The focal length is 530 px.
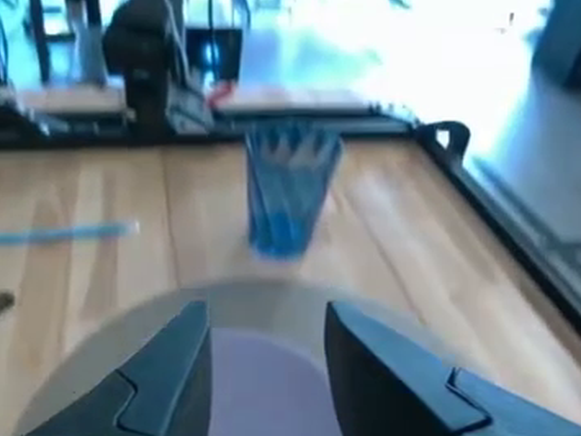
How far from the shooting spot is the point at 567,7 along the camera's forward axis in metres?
3.27

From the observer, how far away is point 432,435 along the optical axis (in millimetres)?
65

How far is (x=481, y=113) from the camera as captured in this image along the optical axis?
2.92 m

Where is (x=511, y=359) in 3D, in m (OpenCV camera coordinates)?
(0.185, 0.120, 0.468)

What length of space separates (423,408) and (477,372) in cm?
42.2

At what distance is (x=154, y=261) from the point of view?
1.657 ft

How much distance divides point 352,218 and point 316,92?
300 millimetres

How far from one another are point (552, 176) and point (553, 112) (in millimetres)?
722

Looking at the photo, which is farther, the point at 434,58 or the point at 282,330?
the point at 434,58

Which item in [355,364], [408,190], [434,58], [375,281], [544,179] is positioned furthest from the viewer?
[434,58]

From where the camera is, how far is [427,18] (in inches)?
163.11

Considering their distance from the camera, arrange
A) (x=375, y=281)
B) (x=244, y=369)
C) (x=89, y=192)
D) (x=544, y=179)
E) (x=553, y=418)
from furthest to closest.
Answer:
(x=544, y=179), (x=89, y=192), (x=375, y=281), (x=244, y=369), (x=553, y=418)

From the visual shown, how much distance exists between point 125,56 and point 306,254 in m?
0.31

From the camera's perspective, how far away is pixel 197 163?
65.8 centimetres

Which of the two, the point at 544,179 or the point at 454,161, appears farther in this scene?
the point at 544,179

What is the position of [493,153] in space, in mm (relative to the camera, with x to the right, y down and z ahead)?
(928, -296, 2589)

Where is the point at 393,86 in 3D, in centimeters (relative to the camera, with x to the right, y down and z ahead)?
(56.6, -73.6, 309.2)

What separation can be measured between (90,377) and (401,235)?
35.4cm

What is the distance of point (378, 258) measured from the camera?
55.5cm

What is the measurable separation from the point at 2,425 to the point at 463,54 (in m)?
3.70

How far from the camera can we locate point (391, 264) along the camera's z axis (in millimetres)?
548

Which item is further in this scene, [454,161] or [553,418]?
[454,161]

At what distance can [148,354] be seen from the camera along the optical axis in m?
0.08
